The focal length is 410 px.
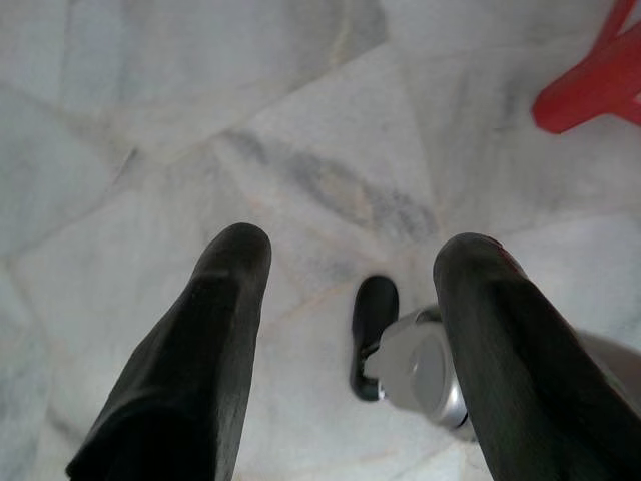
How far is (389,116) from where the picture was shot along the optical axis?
0.686 metres

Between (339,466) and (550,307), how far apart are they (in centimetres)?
67.3

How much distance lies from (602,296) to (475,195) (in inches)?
10.57

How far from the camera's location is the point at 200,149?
2.250 ft

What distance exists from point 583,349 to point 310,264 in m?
0.608

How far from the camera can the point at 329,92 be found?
27.16 inches

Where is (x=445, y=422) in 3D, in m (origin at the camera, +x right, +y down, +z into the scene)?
(0.080, 0.118, 0.262)

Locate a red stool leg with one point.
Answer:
(592, 84)

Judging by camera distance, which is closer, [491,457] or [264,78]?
[491,457]

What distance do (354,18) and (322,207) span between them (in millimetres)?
335

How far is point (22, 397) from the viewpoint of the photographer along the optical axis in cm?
66.3

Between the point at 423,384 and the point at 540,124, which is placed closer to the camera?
the point at 423,384

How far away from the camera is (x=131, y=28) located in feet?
2.320

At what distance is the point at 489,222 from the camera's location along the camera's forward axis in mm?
674

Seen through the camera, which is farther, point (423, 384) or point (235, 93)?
point (235, 93)

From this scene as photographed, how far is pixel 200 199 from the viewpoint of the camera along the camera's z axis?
0.679 metres

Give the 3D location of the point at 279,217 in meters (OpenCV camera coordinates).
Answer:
(-0.068, -0.037, 0.674)

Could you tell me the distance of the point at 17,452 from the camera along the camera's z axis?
0.658 meters
